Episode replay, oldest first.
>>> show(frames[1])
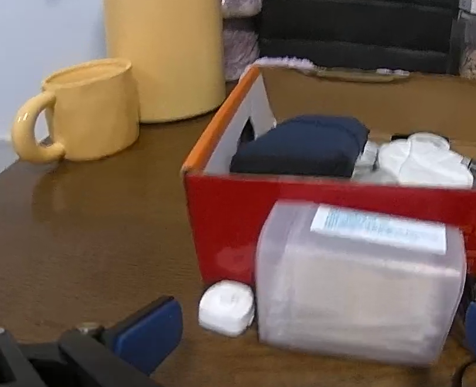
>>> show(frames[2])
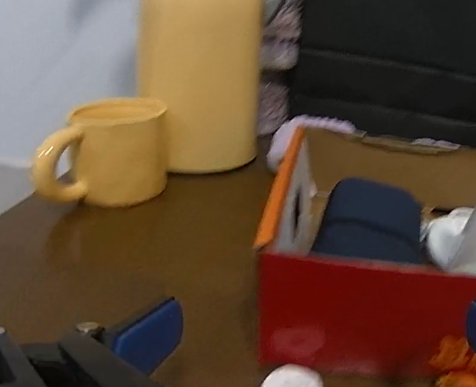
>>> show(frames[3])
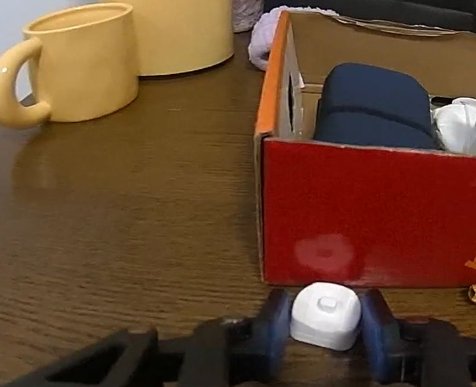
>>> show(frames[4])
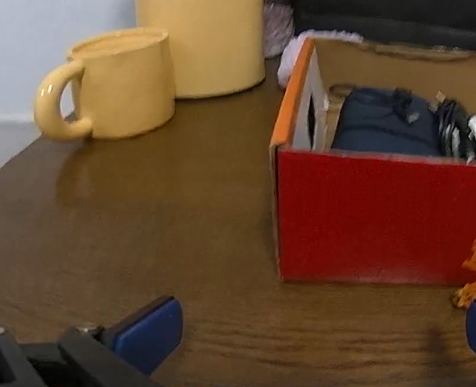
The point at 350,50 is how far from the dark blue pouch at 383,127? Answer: 0.13 m
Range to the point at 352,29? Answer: 0.51 m
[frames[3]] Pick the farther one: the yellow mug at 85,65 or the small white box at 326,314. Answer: the yellow mug
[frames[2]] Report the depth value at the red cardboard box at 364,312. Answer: 0.18 m
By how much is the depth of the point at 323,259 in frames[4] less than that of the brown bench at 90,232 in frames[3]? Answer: 0.03 m
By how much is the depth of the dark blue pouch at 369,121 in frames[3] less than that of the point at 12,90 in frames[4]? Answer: 0.62 m
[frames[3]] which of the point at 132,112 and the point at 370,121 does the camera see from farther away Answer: the point at 132,112
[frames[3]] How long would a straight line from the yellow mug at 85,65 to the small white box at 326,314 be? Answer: 0.26 m
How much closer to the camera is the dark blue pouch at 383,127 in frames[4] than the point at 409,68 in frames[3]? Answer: 0.08 m
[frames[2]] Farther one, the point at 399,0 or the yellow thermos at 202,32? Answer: the point at 399,0
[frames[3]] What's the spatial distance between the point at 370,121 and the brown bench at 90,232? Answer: 0.16 m
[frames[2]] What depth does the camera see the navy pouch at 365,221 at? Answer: 0.27 m
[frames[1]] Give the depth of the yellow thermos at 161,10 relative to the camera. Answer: 0.42 m
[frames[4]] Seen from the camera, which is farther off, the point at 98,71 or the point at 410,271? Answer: the point at 98,71
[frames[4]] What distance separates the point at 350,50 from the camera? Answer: 0.35 m
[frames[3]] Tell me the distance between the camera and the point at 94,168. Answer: 0.27 m
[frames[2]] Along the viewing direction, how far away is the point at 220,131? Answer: 0.44 m
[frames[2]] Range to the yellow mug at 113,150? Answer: 0.36 m
